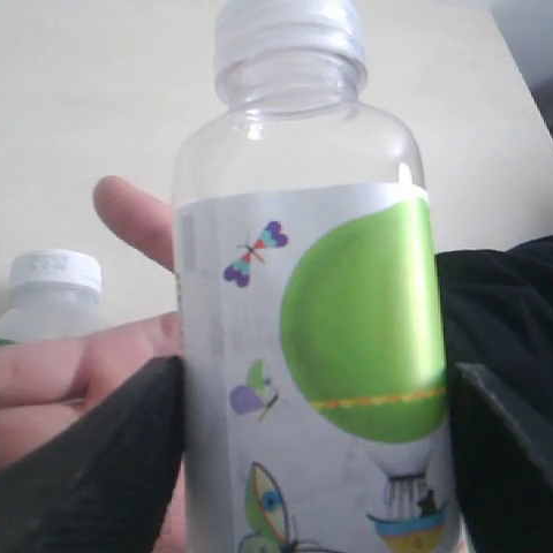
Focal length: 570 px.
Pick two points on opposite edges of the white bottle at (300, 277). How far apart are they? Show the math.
Physical size ≈ 5.5 cm
Edge pixels: (179, 283), (435, 272)
Size in pixels = sqrt((435 - 179)^2 + (283 - 272)^2) = 256 px
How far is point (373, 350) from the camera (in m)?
0.11
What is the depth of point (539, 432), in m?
0.09
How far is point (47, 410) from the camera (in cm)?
17.4
